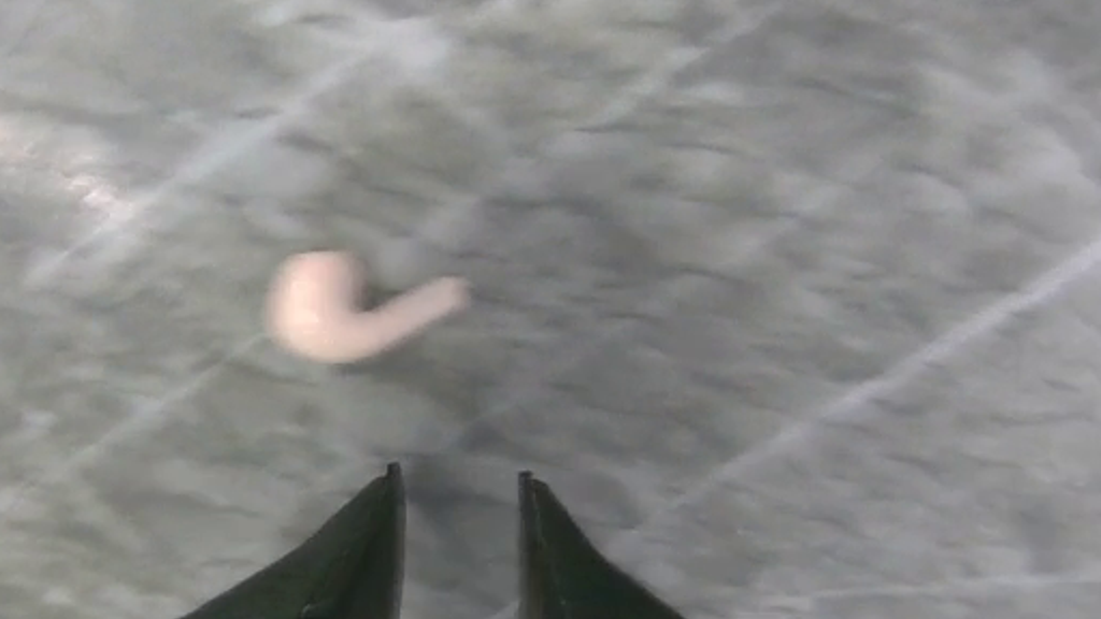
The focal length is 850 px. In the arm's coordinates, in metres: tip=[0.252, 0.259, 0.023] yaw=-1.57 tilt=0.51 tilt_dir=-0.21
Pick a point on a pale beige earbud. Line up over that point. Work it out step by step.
Pale beige earbud: at (315, 319)
Spot straight below the gripper: (451, 467)
Offset right in the image ≈ -0.023 m
Offset up in the image ≈ 0.031 m
Image right, in the arm's axes = (cos(yaw), sin(yaw)) = (cos(-1.57), sin(-1.57)) = (0.001, -1.000)
Image up, in the arm's axes = (-sin(yaw), cos(yaw)) = (1.000, 0.001)
Move = offset right × image right + offset up × image up = -0.023 × (0.001, -1.000) + 0.031 × (1.000, 0.001) = (0.031, 0.023) m
Target = tip + move = (0.252, 0.259) + (0.031, 0.023) = (0.283, 0.282) m
Distance to move = √(0.031² + 0.023²) = 0.039 m
Already lined up (within 0.02 m)? 0.039 ≥ 0.02, so no
